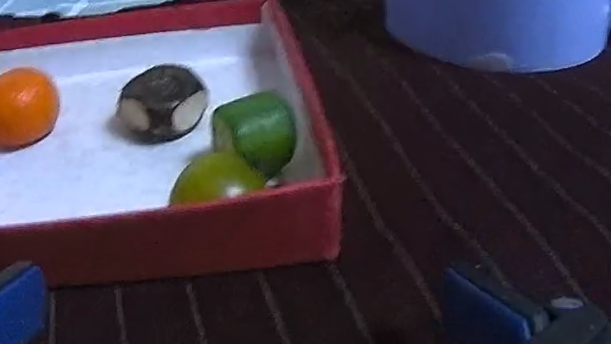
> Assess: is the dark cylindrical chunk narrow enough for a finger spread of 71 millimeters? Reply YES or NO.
YES.
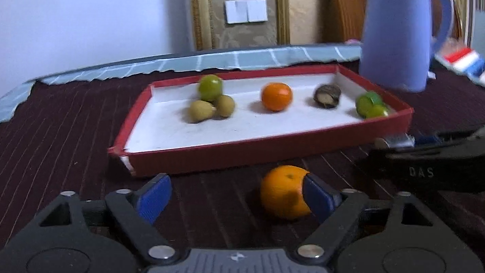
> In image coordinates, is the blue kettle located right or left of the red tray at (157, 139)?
right
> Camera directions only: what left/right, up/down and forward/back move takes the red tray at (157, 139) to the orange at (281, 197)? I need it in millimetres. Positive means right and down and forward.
[124, 30, -118]
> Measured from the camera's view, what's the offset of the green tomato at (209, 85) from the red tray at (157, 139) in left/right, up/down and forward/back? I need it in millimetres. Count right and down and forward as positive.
[59, -65, 28]
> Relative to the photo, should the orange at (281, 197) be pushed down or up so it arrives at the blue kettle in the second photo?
up
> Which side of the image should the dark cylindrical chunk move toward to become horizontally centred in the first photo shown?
right
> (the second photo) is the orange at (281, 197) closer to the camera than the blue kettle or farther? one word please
closer
